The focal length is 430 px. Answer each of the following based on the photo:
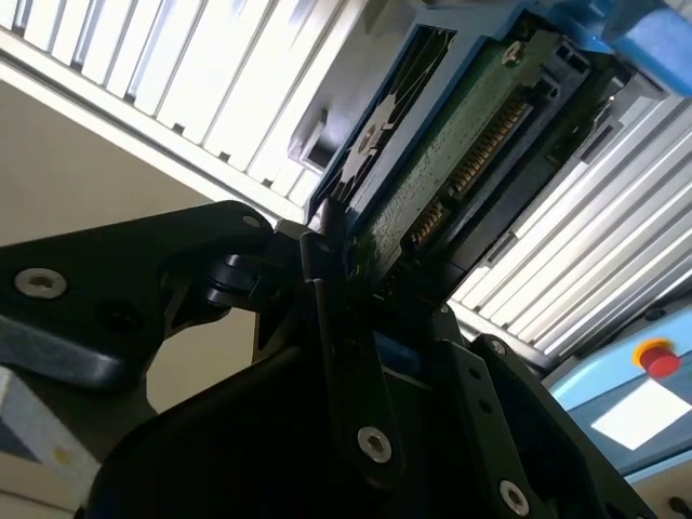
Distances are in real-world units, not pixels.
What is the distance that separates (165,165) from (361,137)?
23.9cm

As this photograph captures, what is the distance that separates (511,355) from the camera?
0.116m

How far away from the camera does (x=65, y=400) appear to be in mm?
62

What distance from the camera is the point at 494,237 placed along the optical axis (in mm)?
107

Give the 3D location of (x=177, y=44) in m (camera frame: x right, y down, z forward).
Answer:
(-0.122, -0.157, 0.313)

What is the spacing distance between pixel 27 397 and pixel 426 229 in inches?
3.44

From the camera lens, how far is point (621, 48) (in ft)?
0.259

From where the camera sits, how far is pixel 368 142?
172 millimetres

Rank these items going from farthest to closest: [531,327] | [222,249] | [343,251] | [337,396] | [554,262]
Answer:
1. [531,327]
2. [554,262]
3. [343,251]
4. [222,249]
5. [337,396]

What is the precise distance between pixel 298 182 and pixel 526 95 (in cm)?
28.2

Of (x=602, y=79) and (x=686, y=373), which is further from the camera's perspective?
(x=686, y=373)

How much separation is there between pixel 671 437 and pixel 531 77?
55.7 cm

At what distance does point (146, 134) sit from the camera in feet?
1.150

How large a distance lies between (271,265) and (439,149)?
0.178ft

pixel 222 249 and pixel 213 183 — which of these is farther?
pixel 213 183

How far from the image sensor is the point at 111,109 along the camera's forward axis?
0.340 metres

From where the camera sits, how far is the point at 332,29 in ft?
0.996

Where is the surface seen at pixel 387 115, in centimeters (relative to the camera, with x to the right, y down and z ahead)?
(1.7, -5.4, 16.3)

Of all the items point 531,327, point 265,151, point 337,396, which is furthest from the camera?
point 531,327

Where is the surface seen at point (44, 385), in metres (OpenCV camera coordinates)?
(-0.044, 0.019, 0.062)

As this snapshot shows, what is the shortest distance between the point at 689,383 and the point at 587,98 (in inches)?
19.00

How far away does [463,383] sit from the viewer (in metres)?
0.090

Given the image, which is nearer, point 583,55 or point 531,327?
point 583,55
